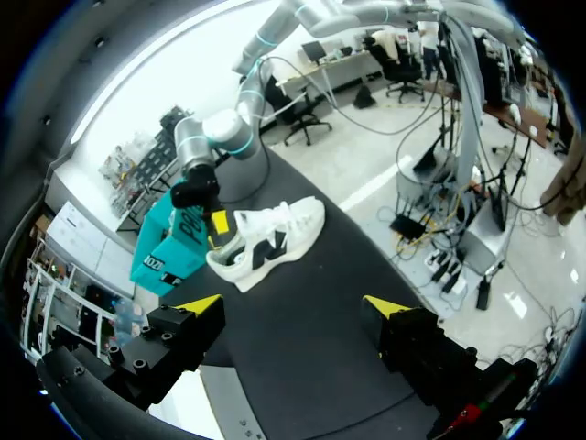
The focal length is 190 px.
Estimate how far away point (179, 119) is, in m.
2.05
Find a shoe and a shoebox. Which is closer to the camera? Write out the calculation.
Shoe: at (276, 236), depth ≈ 39.5 cm
Shoebox: at (171, 245), depth ≈ 47.3 cm
Depths: 39.5 < 47.3
Answer: shoe
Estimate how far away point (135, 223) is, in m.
2.96
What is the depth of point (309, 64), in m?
2.56
